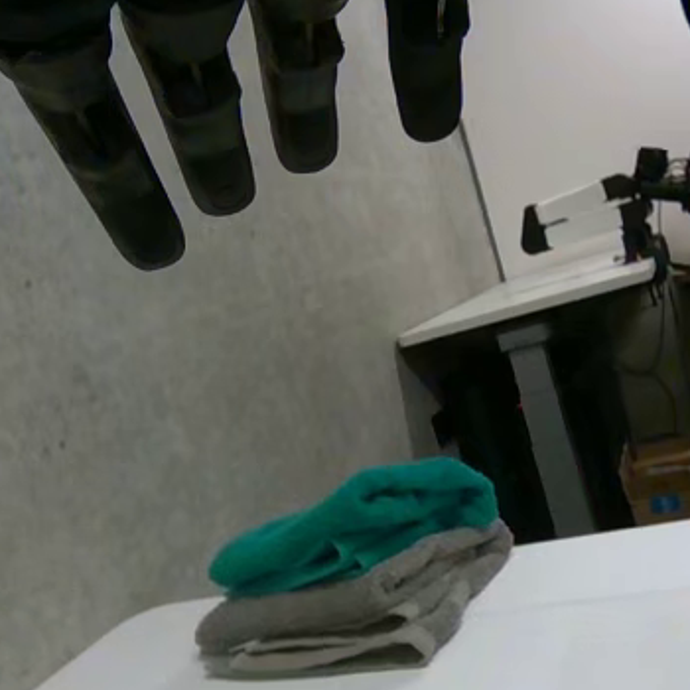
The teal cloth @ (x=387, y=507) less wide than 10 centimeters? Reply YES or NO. YES
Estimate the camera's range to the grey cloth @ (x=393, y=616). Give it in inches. Its depth is about 22.7 inches.
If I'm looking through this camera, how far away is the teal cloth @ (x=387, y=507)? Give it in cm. I'd say 59.1 centimeters.
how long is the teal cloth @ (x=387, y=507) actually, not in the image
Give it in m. It's 0.252 meters long.
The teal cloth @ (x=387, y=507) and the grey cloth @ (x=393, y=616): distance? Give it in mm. Around 81 millimeters, point to point.
